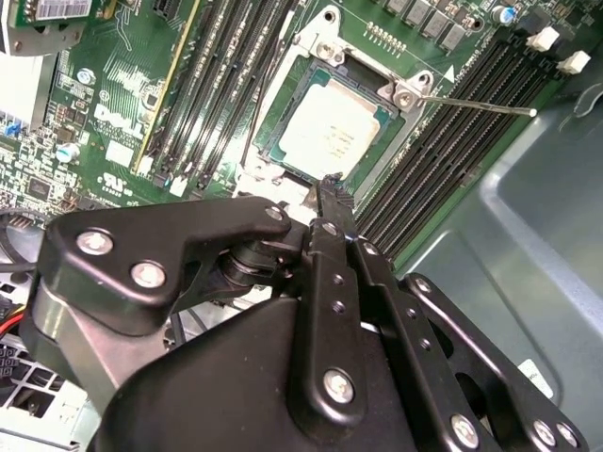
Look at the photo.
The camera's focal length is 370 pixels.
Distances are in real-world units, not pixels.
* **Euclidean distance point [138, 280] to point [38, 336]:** 27 mm.
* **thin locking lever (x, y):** [470, 104]
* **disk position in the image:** Not in frame.
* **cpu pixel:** [329, 132]
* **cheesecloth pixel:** Not in view.
